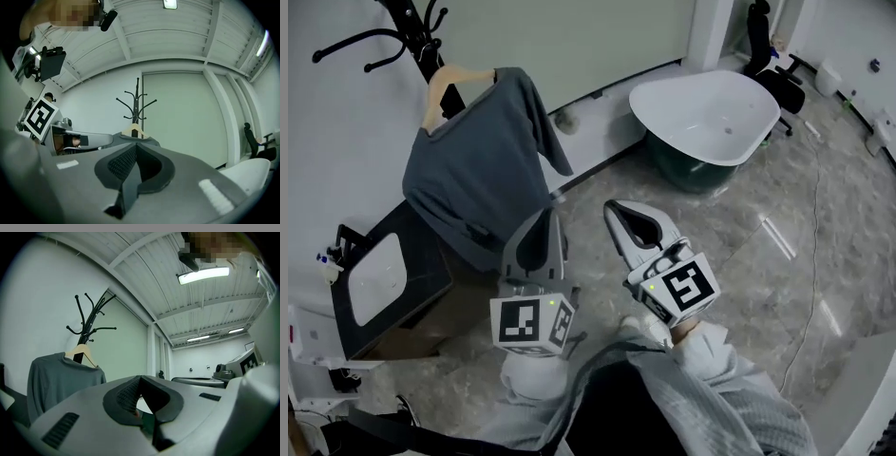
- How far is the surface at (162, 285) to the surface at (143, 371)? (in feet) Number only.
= 7.3
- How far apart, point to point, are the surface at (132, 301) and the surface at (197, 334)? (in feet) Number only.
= 10.7
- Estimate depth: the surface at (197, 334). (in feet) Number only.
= 8.6
